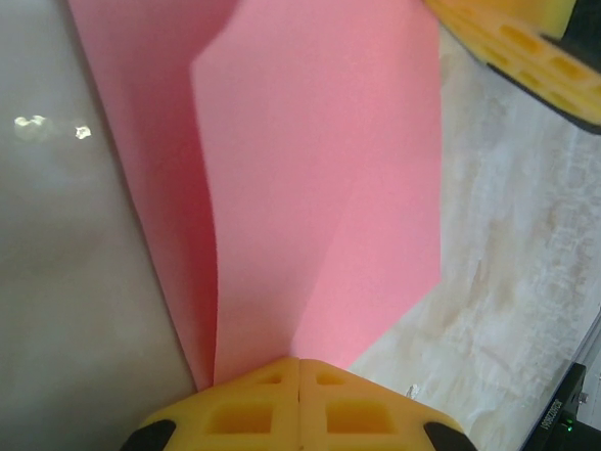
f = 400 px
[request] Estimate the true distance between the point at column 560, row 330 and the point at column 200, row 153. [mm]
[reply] Straight line: 357 millimetres.
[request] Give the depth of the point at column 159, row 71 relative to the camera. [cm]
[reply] Estimated at 6.1 centimetres.
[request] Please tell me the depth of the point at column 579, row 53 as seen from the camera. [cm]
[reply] It's 7.4 centimetres away.
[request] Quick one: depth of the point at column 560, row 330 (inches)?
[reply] I'd estimate 12.8 inches.
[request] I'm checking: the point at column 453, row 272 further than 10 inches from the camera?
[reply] No.
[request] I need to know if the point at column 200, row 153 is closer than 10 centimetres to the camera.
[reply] Yes.
